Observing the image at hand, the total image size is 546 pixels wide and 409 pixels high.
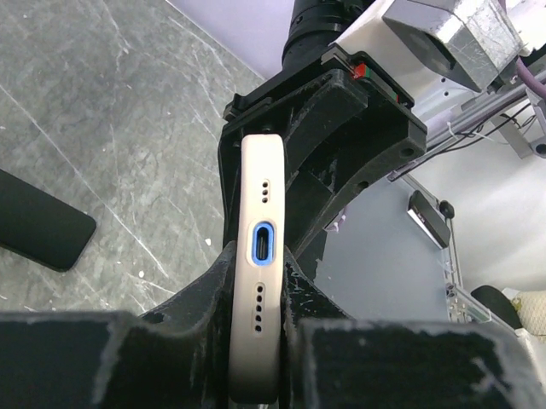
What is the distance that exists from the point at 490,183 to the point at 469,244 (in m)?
0.33

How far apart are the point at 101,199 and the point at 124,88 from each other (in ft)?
0.64

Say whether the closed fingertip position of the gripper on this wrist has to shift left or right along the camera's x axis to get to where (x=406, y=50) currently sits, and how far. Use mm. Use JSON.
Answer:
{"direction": "right", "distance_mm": 67}

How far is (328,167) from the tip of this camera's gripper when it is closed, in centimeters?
8.1

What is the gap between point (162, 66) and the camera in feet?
2.03

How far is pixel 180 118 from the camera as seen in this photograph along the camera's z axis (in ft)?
1.92

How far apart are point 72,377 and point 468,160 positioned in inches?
47.61

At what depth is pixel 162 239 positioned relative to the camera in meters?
0.47

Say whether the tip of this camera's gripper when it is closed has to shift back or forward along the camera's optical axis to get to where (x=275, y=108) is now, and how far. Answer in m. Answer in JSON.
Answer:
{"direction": "forward", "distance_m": 0.051}

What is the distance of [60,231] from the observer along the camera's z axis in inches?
15.50

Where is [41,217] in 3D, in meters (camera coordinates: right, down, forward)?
(-0.245, 0.014, 0.388)

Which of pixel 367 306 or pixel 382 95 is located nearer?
pixel 382 95

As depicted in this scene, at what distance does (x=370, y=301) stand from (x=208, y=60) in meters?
0.54

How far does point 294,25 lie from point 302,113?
8.9 centimetres

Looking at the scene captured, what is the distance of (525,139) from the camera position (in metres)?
0.83

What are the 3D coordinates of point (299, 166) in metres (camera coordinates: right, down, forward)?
(0.014, -0.020, 0.197)

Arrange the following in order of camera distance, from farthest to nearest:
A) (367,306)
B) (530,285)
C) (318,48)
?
(530,285) → (367,306) → (318,48)

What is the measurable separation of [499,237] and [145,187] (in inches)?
52.34

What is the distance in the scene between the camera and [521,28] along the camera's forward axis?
0.459ft

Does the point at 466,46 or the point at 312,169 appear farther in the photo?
the point at 312,169

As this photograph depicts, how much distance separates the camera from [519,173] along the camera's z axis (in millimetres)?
1106

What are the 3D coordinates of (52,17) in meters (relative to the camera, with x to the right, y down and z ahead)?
(-0.315, -0.267, 0.524)

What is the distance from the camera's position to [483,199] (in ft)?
3.95

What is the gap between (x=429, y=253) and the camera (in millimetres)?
889

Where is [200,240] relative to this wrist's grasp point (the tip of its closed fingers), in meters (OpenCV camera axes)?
(-0.094, 0.031, 0.356)

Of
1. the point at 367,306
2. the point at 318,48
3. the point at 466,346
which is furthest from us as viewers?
the point at 367,306

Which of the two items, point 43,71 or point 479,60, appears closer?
point 479,60
